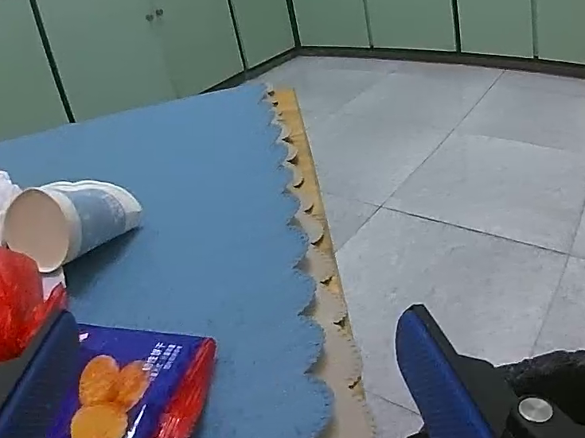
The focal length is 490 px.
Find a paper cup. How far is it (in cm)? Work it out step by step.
Position in the image: (58, 222)
Edge pixels: (50, 183), (87, 251)
Span in pixels = √((87 − 50)² + (251 − 183)²) = 77 px
Real span ≈ 4.6 cm
Distance from the camera = focal length × real span / span in pixels = 490 × 4.6 / 77 = 29.3 cm
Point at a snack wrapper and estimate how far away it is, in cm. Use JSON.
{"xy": [133, 405], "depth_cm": 17.3}
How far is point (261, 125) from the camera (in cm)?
42.2
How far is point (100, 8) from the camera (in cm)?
175.4
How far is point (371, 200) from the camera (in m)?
1.22
